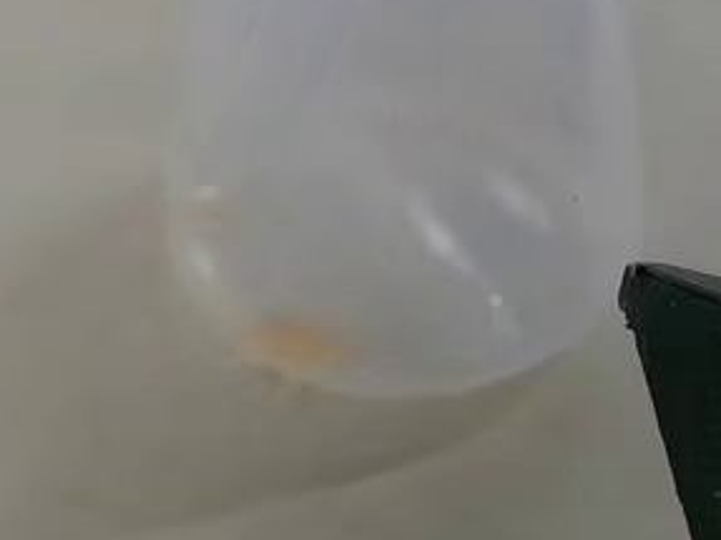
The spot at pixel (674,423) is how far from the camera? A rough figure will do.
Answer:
10 cm.
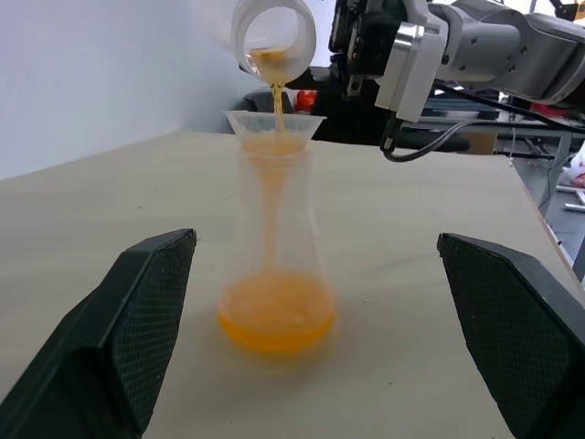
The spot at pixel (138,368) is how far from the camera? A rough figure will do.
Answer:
7 cm.
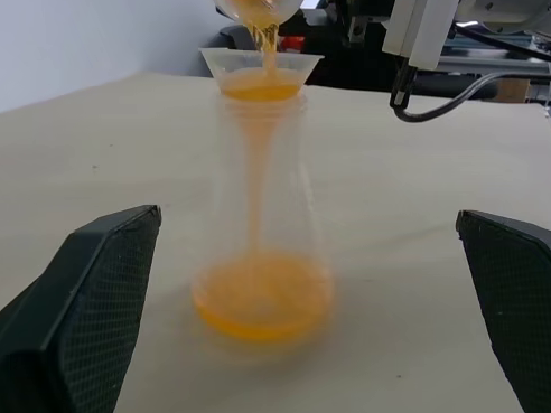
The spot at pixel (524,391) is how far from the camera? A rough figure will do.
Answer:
8 cm.
